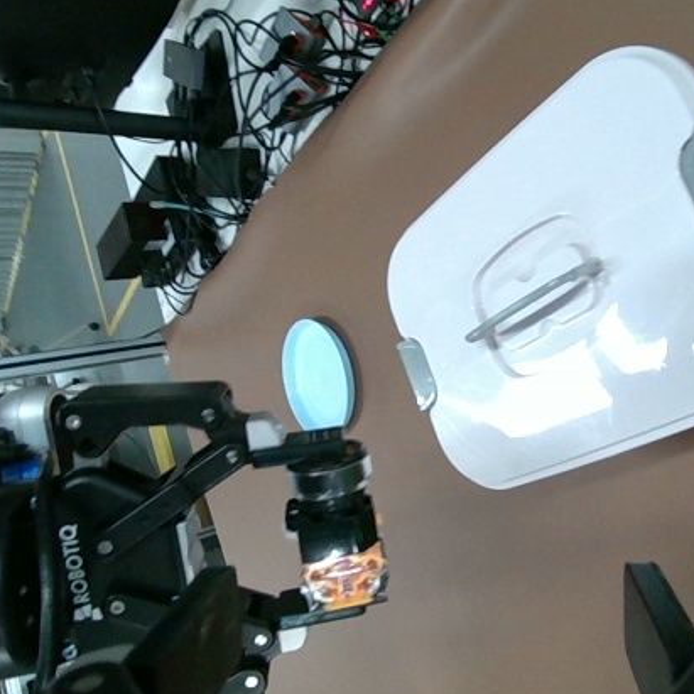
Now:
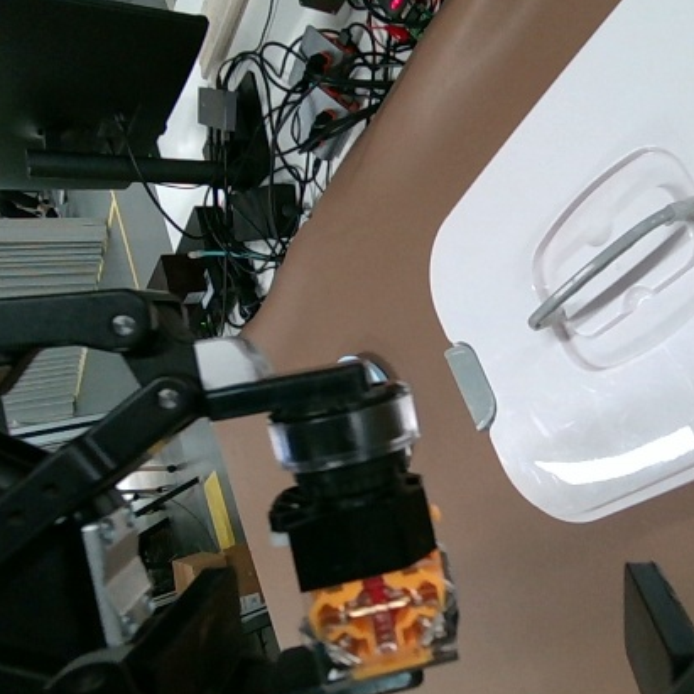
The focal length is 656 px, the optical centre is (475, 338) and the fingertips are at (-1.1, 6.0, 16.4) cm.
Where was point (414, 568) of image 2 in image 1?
[366, 552]
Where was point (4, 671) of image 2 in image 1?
[134, 601]
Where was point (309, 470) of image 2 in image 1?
[310, 499]
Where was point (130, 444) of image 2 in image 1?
[206, 481]
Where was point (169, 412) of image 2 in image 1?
[232, 464]
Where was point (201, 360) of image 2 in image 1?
[249, 432]
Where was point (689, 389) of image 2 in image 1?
[581, 399]
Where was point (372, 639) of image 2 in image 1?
[340, 589]
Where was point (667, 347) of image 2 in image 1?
[567, 366]
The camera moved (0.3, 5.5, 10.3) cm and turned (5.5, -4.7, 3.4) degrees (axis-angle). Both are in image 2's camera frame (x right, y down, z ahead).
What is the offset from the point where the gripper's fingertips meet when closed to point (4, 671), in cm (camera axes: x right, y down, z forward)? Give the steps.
Same point in image 1: (134, 601)
Lens distortion: small
With the camera's turn undone = (134, 601) rotated by (-5.5, 4.7, -3.4) degrees = (204, 684)
Parallax in x = 204 − 4 = 200 px
Pixels from centre = 204 − 475 = -271 px
Depth = (focal length × move right − pixels from centre × move ahead) ÷ parallax = (656 × 0.3 − (-271) × 10.3) ÷ 200 = (196.8 − (-2791.3)) ÷ 200 = 2988.1 ÷ 200 = 14.9 cm
Right of the camera = (x − centre x) × depth ÷ focal length = (4 − 475) × 14.9 ÷ 656 = -10.7 cm
Down from the camera = (y − centre y) × depth ÷ focal length = (671 − 338) × 14.9 ÷ 656 = 7.6 cm
Offset = (right, down, depth) − fingertips = (-10.7, 7.6, 14.9) − (-1.1, 6.0, 16.4) = (-9.6, 1.6, -1.5) cm
Between the fingers? no
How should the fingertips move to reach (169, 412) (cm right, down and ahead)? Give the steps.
Same point in image 1: (232, 464)
Lens distortion: small
With the camera's turn undone = (232, 464) rotated by (-5.5, 4.7, -3.4) degrees = (296, 539)
Parallax in x = 296 − 169 = 127 px
Pixels from centre = 296 − 475 = -179 px
Depth = (focal length × move right − pixels from centre × move ahead) ÷ parallax = (656 × 0.3 − (-179) × 10.3) ÷ 127 = (196.8 − (-1843.7)) ÷ 127 = 2040.5 ÷ 127 = 16.1 cm
Right of the camera = (x − centre x) × depth ÷ focal length = (169 − 475) × 16.1 ÷ 656 = -7.5 cm
Down from the camera = (y − centre y) × depth ÷ focal length = (412 − 338) × 16.1 ÷ 656 = 1.8 cm
Offset = (right, down, depth) − fingertips = (-7.5, 1.8, 16.1) − (-1.1, 6.0, 16.4) = (-6.4, -4.2, -0.3) cm
Between the fingers? no
